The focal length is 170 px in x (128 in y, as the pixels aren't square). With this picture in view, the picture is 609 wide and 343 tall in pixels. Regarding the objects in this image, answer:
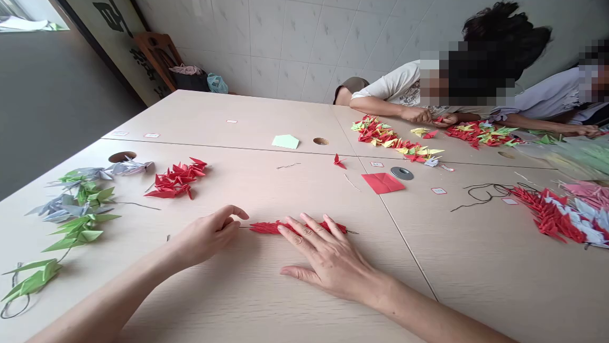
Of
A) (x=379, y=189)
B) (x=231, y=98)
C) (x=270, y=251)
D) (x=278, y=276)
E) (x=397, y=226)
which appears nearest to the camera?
(x=278, y=276)

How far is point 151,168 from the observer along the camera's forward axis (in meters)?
0.35

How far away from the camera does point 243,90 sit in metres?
1.75

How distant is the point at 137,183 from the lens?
12.51 inches

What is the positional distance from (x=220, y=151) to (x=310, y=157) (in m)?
0.25

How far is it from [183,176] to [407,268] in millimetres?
474

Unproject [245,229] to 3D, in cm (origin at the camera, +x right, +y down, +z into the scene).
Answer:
(-10.5, 13.5, 27.9)

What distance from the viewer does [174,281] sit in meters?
0.20

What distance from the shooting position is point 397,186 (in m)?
0.45

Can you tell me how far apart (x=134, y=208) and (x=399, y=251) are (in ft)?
1.63

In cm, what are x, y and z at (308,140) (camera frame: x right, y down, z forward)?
(1.0, -13.6, 56.7)

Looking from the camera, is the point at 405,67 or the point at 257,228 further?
the point at 405,67

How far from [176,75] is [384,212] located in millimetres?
1877

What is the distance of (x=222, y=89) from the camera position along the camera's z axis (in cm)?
137.6

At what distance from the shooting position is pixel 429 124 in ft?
2.80

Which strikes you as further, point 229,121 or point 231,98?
point 231,98

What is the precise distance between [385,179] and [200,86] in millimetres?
1731

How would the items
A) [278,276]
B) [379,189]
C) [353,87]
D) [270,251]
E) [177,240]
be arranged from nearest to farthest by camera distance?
1. [177,240]
2. [278,276]
3. [270,251]
4. [379,189]
5. [353,87]

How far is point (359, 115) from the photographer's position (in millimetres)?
845

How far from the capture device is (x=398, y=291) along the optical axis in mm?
208

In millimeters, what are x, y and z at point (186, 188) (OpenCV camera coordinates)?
(-239, 45, 309)

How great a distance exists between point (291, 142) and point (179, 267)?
1.466 feet

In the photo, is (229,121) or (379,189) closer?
(379,189)
